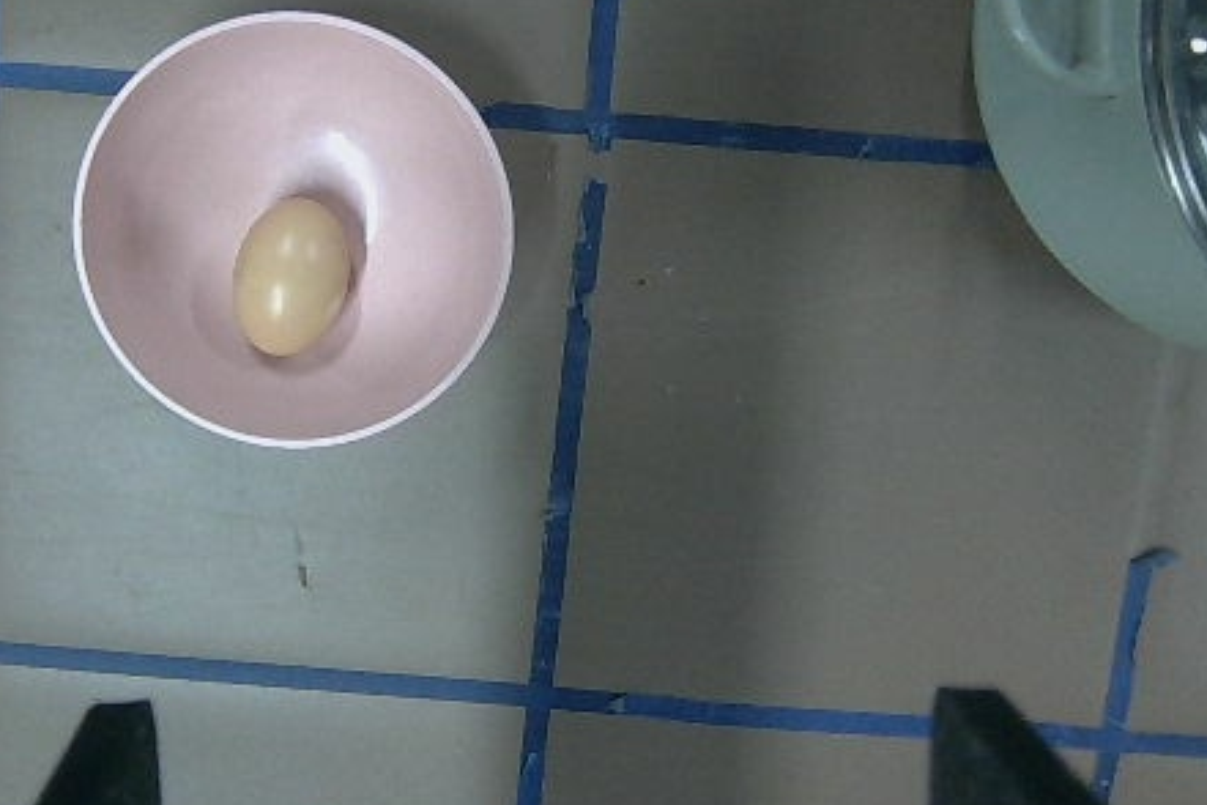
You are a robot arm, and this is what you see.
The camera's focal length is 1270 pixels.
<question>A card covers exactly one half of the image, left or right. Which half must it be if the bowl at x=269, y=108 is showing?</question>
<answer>right</answer>
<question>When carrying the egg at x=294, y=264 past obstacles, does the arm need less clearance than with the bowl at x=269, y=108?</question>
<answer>yes</answer>
